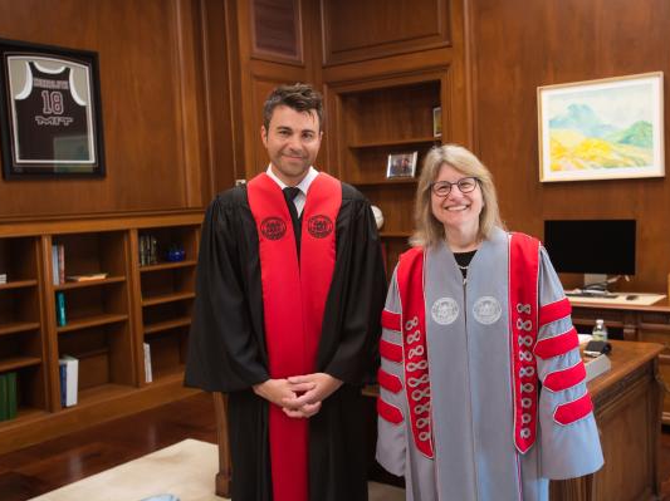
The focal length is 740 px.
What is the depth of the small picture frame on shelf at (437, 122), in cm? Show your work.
Edge pixels: (436, 106), (437, 138)
Real size ~ 26.3 cm
Size in the image = sqrt((437 - 436)**2 + (138 - 106)**2) = 32 px
Distance from the camera = focal length * real size / size in the image = 740 * 26.3 / 32 = 608.2 cm
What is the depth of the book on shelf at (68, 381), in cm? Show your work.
Edge pixels: (68, 355), (68, 407)
Real size ~ 34.1 cm
Size in the image = 407 - 355 = 52 px
Distance from the camera = focal length * real size / size in the image = 740 * 34.1 / 52 = 485.3 cm
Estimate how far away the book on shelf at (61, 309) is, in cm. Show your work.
Edge pixels: (59, 291), (62, 326)
Real size ~ 23.3 cm
Size in the image = sqrt((62 - 59)**2 + (326 - 291)**2) = 35 px
Distance from the camera = focal length * real size / size in the image = 740 * 23.3 / 35 = 492.6 cm
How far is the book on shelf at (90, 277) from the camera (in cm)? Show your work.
Edge pixels: (66, 279), (108, 275)
Real size ~ 28.6 cm
Size in the image = sqrt((108 - 66)**2 + (279 - 275)**2) = 42 px
Distance from the camera = focal length * real size / size in the image = 740 * 28.6 / 42 = 503.9 cm
